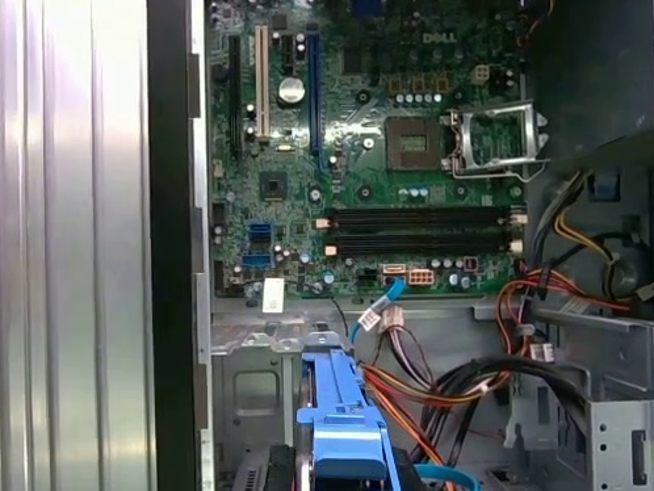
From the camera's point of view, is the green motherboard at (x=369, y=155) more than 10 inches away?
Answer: yes
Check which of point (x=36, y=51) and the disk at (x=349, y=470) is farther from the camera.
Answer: point (x=36, y=51)
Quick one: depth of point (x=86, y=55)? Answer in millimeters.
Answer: 419 millimeters
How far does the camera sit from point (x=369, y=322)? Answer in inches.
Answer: 13.9 inches
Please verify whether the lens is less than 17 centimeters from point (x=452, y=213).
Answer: no
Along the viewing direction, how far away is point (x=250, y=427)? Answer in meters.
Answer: 0.409 meters
